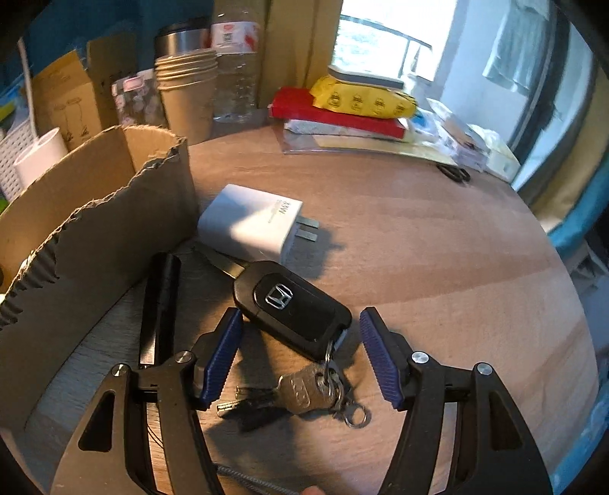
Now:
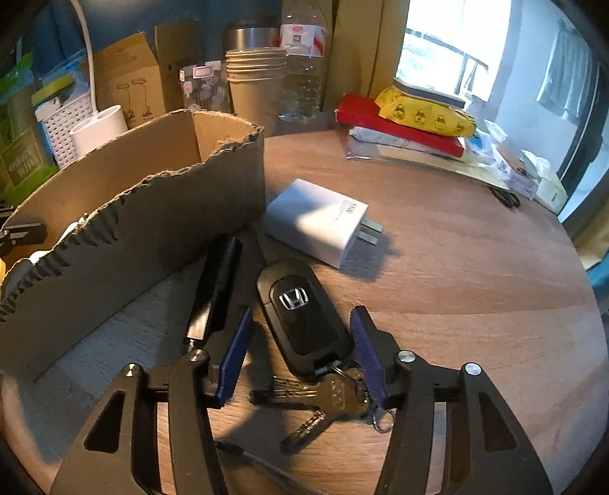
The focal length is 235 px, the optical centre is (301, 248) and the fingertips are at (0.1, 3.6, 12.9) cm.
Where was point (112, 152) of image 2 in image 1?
[52, 180]
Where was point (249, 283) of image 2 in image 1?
[192, 298]
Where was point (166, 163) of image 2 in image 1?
[104, 185]
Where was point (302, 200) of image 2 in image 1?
[234, 207]
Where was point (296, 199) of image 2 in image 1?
[227, 206]
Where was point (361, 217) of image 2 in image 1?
[296, 215]
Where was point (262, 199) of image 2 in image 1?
[195, 211]
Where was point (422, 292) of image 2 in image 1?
[372, 282]
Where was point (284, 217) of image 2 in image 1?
[217, 227]
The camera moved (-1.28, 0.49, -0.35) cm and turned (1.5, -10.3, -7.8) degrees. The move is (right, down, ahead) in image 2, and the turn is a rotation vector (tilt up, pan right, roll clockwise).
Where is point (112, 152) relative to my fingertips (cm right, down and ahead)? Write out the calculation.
Match in image 1: (52, 180)
Lens distortion: too large to triangulate
Estimated depth ≈ 14.4 cm
Right of the camera ≈ -16.7 cm
Down from the camera ≈ -8.6 cm
Offset = (right, down, depth) − fingertips = (-16.7, -8.6, 14.4) − (0.1, 3.6, 12.9) = (-16.8, -12.2, 1.5) cm
If I closed now, would that point be between the fingertips? no
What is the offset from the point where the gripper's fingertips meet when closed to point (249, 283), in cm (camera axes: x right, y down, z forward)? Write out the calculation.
Match in image 1: (192, 298)
Lens distortion: too large to triangulate
Estimated depth ≈ 14.2 cm
Right of the camera = (x − centre x) × depth / focal length = (249 − 301) × 14.2 / 235 = -3.1 cm
Down from the camera = (y − centre y) × depth / focal length = (283 − 248) × 14.2 / 235 = 2.1 cm
Offset = (right, down, depth) − fingertips = (-3.1, 2.1, 14.2) − (0.1, 3.6, 12.9) = (-3.2, -1.5, 1.3) cm
If I closed now, would that point be between the fingertips? no
